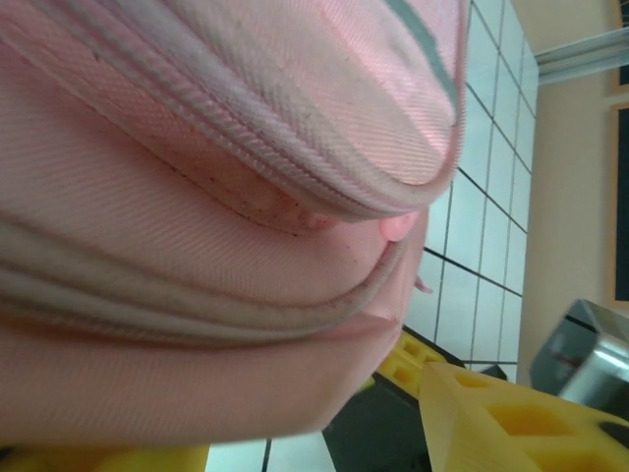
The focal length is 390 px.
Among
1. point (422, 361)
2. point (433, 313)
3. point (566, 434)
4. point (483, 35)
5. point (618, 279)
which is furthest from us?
point (618, 279)

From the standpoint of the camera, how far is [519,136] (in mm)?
578

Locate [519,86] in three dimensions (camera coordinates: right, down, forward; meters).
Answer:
(0.311, -0.229, 0.580)

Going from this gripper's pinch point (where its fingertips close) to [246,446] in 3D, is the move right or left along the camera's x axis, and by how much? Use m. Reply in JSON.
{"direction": "left", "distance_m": 0.037}

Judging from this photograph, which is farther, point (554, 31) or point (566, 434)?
point (554, 31)

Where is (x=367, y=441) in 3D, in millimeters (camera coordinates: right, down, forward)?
(22, 83, 158)

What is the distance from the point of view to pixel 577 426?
0.063 metres

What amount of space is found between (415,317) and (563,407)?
0.281m

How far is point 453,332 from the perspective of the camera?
1.327 ft

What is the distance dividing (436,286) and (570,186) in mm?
418

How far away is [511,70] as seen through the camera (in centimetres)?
55.0

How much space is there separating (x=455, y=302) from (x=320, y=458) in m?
0.227

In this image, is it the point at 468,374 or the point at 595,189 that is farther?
the point at 595,189

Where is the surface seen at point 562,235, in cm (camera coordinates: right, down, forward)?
(40.2, -0.4, 61.9)

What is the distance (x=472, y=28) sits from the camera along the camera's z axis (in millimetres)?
438

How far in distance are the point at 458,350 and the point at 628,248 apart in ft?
1.187

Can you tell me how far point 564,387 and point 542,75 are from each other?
0.732 meters

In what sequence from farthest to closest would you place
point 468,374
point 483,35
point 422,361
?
point 483,35, point 422,361, point 468,374

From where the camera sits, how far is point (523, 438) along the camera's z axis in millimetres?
60

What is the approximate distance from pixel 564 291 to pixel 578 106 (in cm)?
31.9

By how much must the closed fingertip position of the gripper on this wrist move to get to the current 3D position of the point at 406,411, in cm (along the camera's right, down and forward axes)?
(3.4, 3.2, 5.4)

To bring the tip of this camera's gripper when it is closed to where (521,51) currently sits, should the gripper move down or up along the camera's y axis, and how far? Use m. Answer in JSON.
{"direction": "up", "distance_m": 0.317}

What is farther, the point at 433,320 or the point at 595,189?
the point at 595,189

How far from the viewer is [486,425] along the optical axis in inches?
2.49

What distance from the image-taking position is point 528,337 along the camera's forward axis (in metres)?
0.607

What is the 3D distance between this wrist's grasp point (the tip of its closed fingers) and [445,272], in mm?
322

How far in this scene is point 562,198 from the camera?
2.078ft
